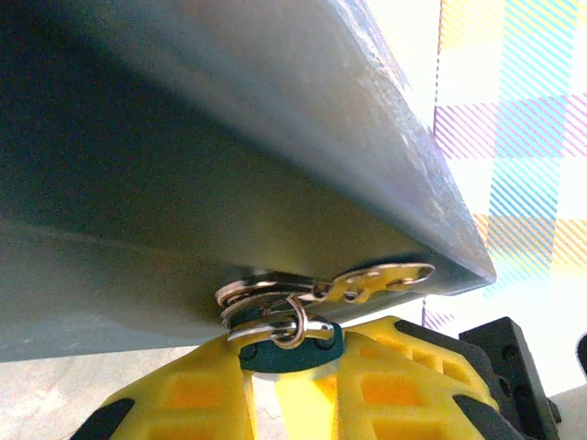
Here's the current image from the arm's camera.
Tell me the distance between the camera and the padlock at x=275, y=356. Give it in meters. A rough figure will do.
0.08 meters.
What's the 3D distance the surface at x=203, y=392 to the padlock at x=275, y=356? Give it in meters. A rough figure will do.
0.02 meters.
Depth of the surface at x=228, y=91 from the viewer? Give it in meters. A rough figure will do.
0.03 meters.
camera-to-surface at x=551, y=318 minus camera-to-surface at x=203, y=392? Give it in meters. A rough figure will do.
0.47 meters.
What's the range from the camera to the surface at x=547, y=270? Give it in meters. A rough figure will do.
0.54 meters.
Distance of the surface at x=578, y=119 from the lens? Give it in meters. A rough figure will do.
0.50 meters.
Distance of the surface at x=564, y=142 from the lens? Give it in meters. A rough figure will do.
0.51 meters.
